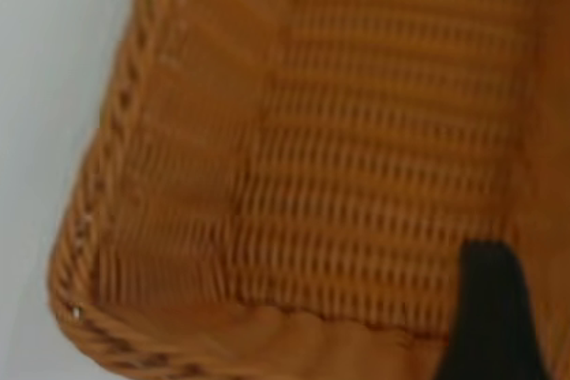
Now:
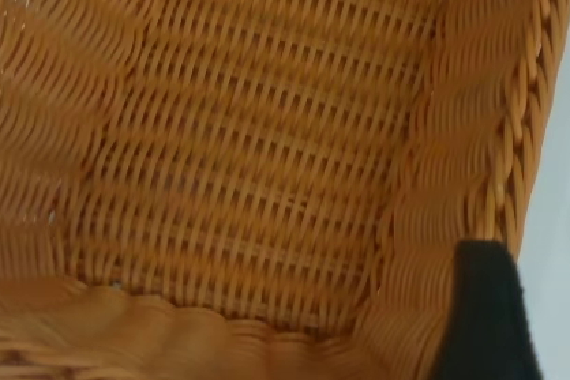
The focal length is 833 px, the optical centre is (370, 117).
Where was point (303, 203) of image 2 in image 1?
[430, 219]
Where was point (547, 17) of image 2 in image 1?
out of view
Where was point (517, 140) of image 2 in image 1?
out of view
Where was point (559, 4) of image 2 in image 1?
out of view
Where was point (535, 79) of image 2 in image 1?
out of view
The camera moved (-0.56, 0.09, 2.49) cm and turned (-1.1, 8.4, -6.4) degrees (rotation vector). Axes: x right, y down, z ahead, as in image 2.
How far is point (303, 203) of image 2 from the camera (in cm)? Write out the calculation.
Same point in image 1: (430, 219)
Lens distortion: small
Without the rotation = (430, 219) rotated by (1.1, -8.4, 6.4) degrees = (297, 202)
Disparity in x = 297 − 303 = -6 px, too small to triangulate
Depth by eye ≈ 36.3 cm
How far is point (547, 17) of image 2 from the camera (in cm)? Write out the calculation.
Same point in image 1: out of view, so can't triangulate
Depth by eye ≈ 28.8 cm
